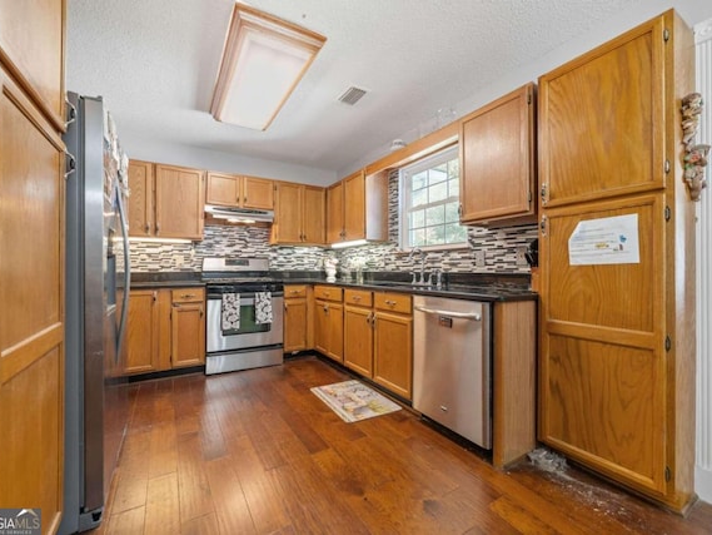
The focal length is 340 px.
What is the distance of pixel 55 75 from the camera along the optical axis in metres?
1.14

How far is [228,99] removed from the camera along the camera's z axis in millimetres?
2561

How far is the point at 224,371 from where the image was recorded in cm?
346

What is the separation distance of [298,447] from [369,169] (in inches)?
107

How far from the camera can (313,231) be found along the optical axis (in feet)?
14.8

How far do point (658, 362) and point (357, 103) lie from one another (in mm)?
2691

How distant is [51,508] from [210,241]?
129 inches

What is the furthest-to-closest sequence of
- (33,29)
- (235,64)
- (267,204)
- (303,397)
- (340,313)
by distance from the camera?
(267,204) > (340,313) > (303,397) > (235,64) > (33,29)

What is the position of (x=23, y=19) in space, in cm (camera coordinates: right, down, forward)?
(-87, -65, 90)

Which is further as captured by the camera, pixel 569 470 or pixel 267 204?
pixel 267 204

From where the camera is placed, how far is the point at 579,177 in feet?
5.66

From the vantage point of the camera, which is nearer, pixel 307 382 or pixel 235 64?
pixel 235 64

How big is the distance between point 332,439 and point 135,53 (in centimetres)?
281

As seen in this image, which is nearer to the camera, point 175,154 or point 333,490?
point 333,490

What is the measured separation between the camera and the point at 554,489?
1.61 metres

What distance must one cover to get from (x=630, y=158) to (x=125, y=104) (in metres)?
3.66

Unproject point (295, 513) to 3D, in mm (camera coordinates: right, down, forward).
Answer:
(-258, 1058, 1465)

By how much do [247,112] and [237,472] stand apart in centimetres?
253

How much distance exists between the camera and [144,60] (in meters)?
2.35

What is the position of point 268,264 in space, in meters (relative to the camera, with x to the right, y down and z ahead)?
(-1.15, -0.03, 4.47)

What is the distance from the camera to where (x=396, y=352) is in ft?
8.52

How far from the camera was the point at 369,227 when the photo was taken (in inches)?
146

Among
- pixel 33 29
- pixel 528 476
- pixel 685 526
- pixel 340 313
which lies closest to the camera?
pixel 33 29
